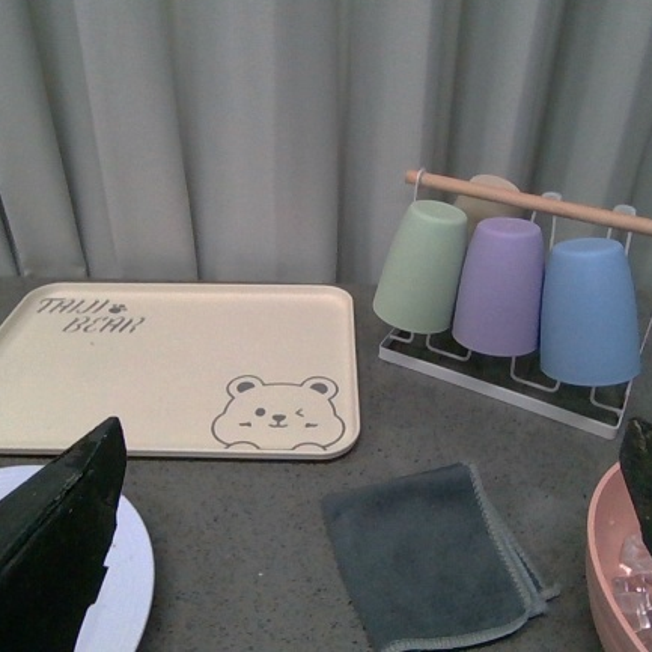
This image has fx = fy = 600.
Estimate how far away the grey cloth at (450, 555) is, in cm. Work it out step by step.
True size ≈ 12.1 cm
Edge pixels: (347, 586), (513, 537)
Size in pixels = √((513 − 347)² + (586 − 537)²) = 173 px
Depth = focal length × true size ÷ size in pixels = 600 × 12.1 ÷ 173 = 42.0 cm
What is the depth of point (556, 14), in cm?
60.9
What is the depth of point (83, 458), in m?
0.085
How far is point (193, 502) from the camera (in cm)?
45.5
